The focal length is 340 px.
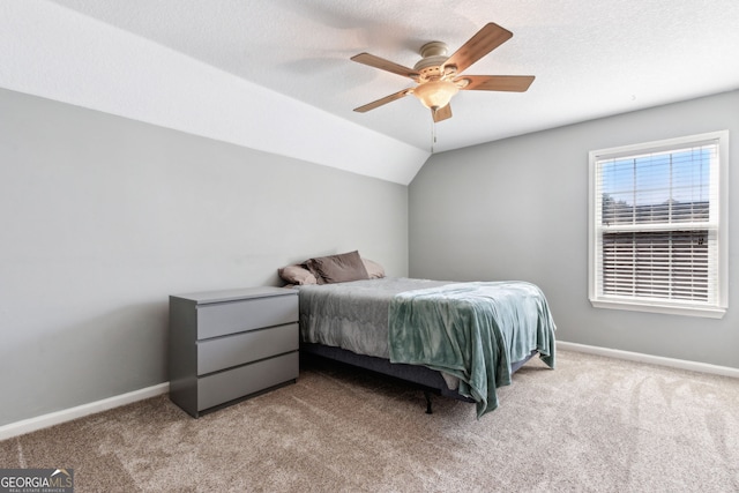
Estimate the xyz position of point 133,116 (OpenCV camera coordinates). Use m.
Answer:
(-1.69, -0.93, 2.44)

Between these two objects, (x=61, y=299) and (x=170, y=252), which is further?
(x=170, y=252)

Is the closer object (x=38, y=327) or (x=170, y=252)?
(x=38, y=327)

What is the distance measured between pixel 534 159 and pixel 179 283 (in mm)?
3777

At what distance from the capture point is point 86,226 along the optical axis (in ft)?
7.35

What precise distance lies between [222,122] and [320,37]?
4.02 ft

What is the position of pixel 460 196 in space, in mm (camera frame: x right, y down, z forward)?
(1180, -646, 4434)

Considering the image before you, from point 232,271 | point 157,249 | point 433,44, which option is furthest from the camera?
point 232,271

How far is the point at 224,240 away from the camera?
9.71 ft

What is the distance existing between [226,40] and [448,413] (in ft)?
9.07

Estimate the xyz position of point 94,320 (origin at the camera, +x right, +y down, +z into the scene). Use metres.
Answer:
(-1.84, 0.49, 2.28)

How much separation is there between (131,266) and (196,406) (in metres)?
1.10

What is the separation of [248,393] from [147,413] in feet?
2.08

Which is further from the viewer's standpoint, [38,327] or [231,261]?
[231,261]

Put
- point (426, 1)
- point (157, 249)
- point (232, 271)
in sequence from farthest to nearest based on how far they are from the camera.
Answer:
point (232, 271), point (157, 249), point (426, 1)

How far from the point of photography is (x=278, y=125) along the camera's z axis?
315 cm

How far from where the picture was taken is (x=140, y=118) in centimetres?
248

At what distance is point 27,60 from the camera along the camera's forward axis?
1.93 metres

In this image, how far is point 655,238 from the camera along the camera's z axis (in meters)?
3.21

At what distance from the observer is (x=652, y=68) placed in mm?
2480

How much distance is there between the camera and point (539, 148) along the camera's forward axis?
381 cm

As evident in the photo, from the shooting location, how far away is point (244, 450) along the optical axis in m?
1.82

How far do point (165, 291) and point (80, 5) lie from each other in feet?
5.93
